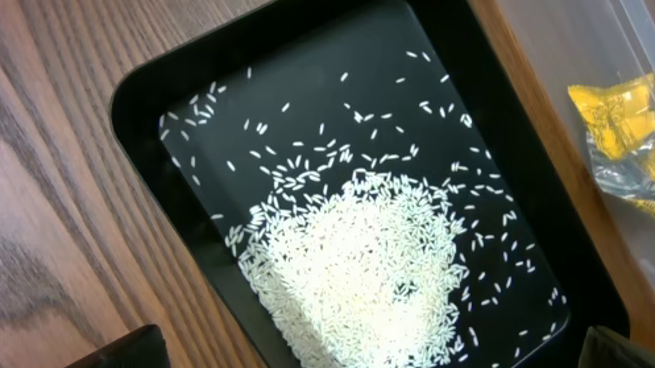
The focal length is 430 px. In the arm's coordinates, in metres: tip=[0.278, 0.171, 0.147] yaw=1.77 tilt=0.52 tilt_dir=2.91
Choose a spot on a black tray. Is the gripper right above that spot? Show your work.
Black tray: pixel (384, 9)
Spot straight below the gripper: (311, 259)
Error right in the picture ≈ 0.041 m
Error up in the picture ≈ 0.149 m
Picture right, in the arm's axes = (cos(yaw), sin(yaw)) = (cos(1.77), sin(1.77)) = (-0.198, 0.980)
Picture up, in the arm's axes = (-sin(yaw), cos(yaw)) = (-0.980, -0.198)
Move = error right × picture right + error up × picture up = 0.041 × (-0.198, 0.980) + 0.149 × (-0.980, -0.198) = (-0.154, 0.011) m
Goal = tip + move = (0.278, 0.171) + (-0.154, 0.011) = (0.124, 0.182) m
Length of the move = √((-0.154)² + 0.011²) = 0.154 m
Lined up (within 0.02 m)? 0.154 ≥ 0.02, so no
